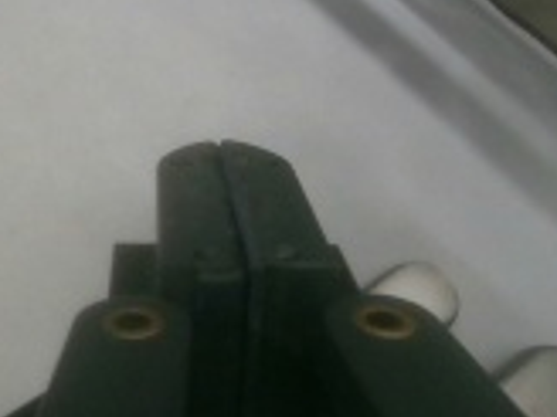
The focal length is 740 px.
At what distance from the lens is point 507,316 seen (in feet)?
0.431

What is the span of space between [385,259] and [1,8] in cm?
9.1

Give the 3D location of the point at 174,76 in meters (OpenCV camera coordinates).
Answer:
(-0.020, -0.026, 0.141)

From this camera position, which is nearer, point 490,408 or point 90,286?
point 490,408

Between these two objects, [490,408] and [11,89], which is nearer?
[490,408]

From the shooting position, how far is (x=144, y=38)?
0.144m

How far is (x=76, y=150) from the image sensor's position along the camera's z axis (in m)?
0.135

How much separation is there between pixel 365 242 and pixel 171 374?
0.079 m

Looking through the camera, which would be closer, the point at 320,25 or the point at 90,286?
the point at 90,286

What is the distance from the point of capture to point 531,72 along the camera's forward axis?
0.480 ft

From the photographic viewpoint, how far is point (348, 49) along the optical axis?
14.6 cm

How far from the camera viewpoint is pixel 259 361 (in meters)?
0.072

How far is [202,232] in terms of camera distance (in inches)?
3.09

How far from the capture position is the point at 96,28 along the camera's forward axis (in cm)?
14.4

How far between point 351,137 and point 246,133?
0.019m

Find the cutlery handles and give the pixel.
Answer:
[426,293]

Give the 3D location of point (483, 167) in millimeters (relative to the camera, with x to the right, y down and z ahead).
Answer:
(36, -8, 140)

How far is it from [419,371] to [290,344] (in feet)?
0.046
